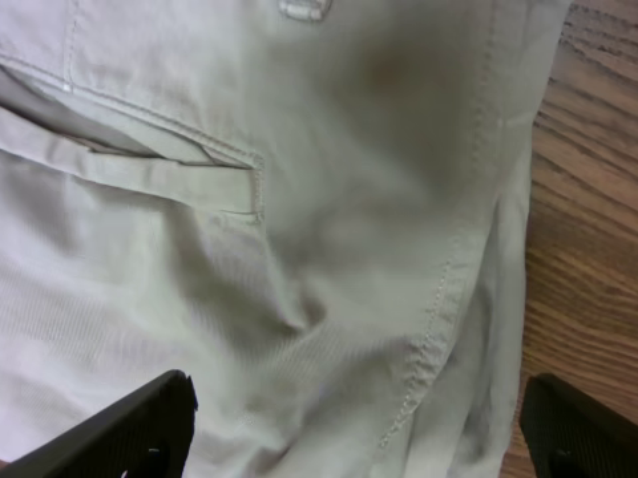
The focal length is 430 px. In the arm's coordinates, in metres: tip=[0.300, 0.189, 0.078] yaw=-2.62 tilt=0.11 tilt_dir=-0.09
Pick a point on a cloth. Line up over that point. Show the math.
Cloth: at (235, 219)
Spot straight below the gripper: (376, 258)
Error right in the image ≈ -0.055 m
Error up in the image ≈ 0.012 m
Image right, in the arm's axes = (cos(yaw), sin(yaw)) = (cos(-2.62), sin(-2.62)) = (-0.867, -0.498)
Image up, in the arm's axes = (-sin(yaw), cos(yaw)) = (0.498, -0.867)
Move = error right × image right + error up × image up = -0.055 × (-0.867, -0.498) + 0.012 × (0.498, -0.867) = (0.054, 0.017) m
New position = tip + move = (0.300, 0.189) + (0.054, 0.017) = (0.354, 0.206) m
Distance to move = √(0.054² + 0.017²) = 0.057 m
Already lined up (within 0.02 m)? 0.057 ≥ 0.02, so no
